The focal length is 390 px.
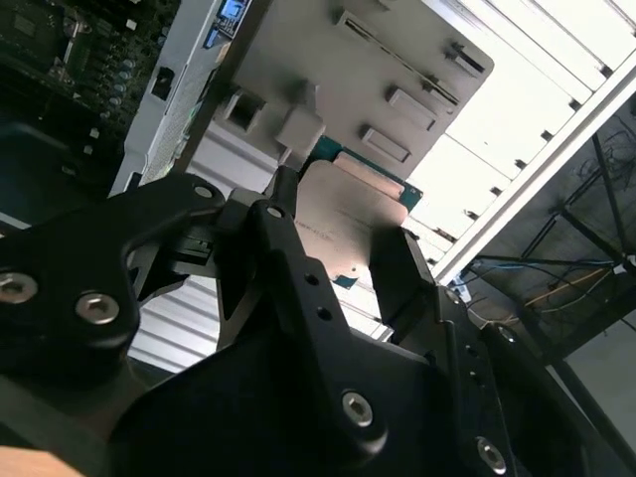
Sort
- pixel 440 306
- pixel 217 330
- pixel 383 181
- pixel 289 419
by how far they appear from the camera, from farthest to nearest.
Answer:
pixel 217 330, pixel 383 181, pixel 440 306, pixel 289 419

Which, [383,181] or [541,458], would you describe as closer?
[541,458]

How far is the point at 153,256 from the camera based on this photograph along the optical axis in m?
0.091

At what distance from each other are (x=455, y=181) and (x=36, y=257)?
0.457 m

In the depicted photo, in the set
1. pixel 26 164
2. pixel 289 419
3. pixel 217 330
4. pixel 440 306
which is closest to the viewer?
pixel 289 419

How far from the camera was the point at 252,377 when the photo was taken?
68 millimetres

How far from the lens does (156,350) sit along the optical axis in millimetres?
587

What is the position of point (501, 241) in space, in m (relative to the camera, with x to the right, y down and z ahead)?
(0.694, 0.021, 1.469)

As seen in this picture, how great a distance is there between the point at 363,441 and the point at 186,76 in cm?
25.4

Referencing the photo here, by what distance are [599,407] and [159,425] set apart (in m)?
1.596

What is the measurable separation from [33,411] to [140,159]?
25.6 centimetres

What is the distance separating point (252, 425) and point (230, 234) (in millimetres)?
55

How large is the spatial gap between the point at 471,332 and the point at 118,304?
8.6 centimetres

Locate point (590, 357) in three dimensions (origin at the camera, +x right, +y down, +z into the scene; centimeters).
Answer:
(91.5, 40.3, 129.8)

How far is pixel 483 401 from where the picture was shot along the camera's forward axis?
7.9cm

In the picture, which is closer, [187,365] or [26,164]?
[26,164]

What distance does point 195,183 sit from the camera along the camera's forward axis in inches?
4.16

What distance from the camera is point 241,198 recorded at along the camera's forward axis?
0.120 metres

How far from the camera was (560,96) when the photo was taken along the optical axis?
1.372 ft

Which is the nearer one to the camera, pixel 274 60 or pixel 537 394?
pixel 537 394

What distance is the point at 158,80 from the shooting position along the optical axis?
0.802 feet

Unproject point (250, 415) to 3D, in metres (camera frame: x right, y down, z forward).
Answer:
(-0.010, 0.028, 0.062)

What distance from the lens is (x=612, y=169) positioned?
133.7 cm
